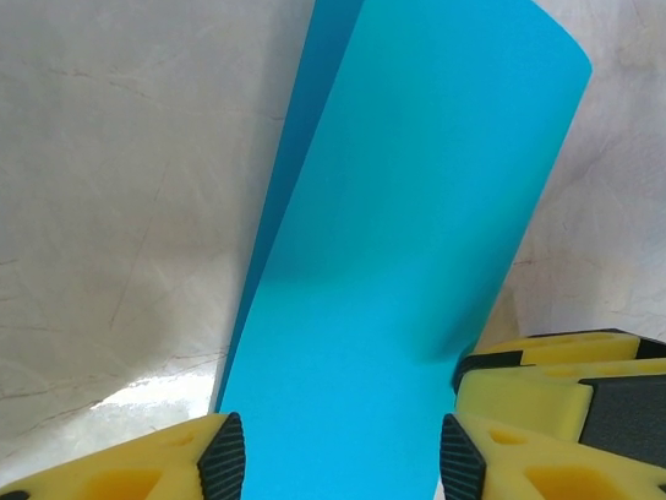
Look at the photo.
- Distance of the surface at x=511, y=217 relative to the surface at x=326, y=99?
- Around 79 mm.
- How far away from the viewer does the surface at x=511, y=217 sit?
- Maybe 156 mm.
- camera to the surface at x=534, y=384 distance pls
- 128 mm, roughly.
- Between the surface at x=509, y=362 and the surface at x=145, y=468, what's closest to the camera?
- I'd say the surface at x=145, y=468.
- the depth at the surface at x=326, y=99?
- That's 109 mm.
- What's the depth to the surface at x=222, y=135?
- 99 mm.
